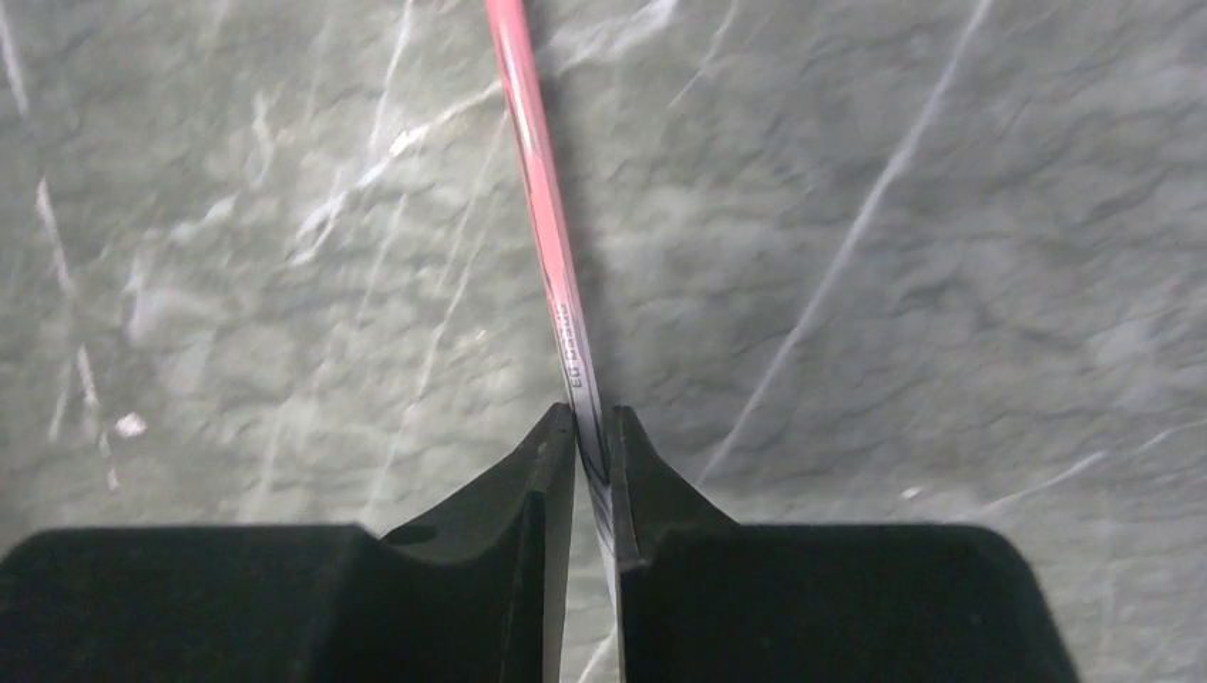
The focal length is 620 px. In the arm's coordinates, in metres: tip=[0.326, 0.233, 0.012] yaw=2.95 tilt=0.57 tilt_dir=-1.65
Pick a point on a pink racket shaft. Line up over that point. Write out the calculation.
Pink racket shaft: pixel (521, 88)
Spot straight below the gripper: (591, 414)
Offset right in the image ~ -0.013 m
Offset up in the image ~ 0.074 m
Image right, in the arm's axes = (cos(yaw), sin(yaw)) = (cos(2.95), sin(2.95)) = (-0.982, 0.190)
Image up, in the arm's axes = (-sin(yaw), cos(yaw)) = (-0.190, -0.982)
Move = offset right * image right + offset up * image up = -0.013 * (-0.982, 0.190) + 0.074 * (-0.190, -0.982) = (-0.001, -0.075) m
Goal = tip + move = (0.326, 0.233) + (-0.001, -0.075) = (0.325, 0.158) m
Length of the move = sqrt((-0.001)**2 + (-0.075)**2) = 0.075 m
Lined up before the move (within 0.02 m)? 0.075 >= 0.02, so no
